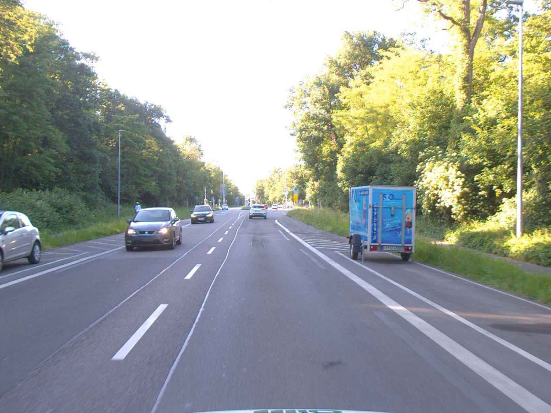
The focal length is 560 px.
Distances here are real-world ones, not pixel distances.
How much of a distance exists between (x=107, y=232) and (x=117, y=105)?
4960 centimetres

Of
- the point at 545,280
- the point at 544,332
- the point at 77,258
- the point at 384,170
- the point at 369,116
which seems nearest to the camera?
the point at 544,332

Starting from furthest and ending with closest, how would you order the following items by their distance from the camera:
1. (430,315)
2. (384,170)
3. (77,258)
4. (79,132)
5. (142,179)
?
1. (142,179)
2. (79,132)
3. (384,170)
4. (77,258)
5. (430,315)

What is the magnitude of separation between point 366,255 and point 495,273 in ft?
14.0

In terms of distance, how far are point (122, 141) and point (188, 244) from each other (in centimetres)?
4849

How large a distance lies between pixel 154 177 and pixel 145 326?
212ft

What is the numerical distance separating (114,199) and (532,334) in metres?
62.2

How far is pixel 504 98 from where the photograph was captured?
24.0 metres

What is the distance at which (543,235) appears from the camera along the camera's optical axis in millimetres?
18253

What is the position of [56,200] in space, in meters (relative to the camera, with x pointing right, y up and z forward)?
(-14.84, 0.38, 37.44)

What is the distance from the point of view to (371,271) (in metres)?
13.2

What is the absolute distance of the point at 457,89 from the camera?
3046cm

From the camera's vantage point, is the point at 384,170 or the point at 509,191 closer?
the point at 509,191

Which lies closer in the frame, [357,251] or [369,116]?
[357,251]

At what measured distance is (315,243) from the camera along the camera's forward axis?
22652mm

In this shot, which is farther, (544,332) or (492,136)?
(492,136)

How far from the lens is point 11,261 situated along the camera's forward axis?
45.4 feet

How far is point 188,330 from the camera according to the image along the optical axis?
6.77 metres

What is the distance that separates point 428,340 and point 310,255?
10781mm

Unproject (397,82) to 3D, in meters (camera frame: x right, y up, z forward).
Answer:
(9.74, 9.45, 44.37)

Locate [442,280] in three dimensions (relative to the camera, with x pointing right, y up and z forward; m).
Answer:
(3.59, -1.52, 12.04)

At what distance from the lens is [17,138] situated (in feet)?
124

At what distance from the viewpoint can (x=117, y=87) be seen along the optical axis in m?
63.0
